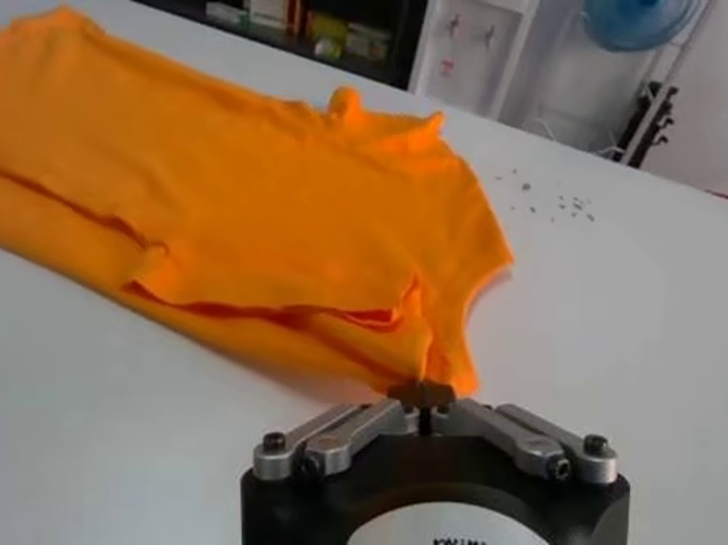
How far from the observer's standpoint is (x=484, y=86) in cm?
148.6

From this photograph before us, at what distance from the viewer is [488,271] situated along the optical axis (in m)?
0.367

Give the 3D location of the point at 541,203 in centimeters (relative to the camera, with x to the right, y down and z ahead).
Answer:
(17.8, -6.9, 48.0)

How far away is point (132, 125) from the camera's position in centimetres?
44.2

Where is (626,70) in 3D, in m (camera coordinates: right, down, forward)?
(0.902, -0.695, 1.626)

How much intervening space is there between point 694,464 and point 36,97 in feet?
1.912

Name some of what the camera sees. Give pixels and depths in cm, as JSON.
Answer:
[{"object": "fabric", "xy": [214, 193], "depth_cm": 38.9}]

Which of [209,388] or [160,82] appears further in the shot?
[160,82]

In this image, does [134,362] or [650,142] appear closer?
[134,362]

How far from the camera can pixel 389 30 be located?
1726 millimetres

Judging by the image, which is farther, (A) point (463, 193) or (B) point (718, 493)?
(A) point (463, 193)

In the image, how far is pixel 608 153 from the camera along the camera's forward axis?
1.796m

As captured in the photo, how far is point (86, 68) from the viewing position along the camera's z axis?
508mm

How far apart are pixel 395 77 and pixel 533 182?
128.6 cm

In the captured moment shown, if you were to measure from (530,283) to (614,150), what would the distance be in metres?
1.351

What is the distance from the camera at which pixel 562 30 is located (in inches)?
63.25

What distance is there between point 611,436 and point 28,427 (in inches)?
12.09

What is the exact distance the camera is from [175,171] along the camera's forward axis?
0.399 m
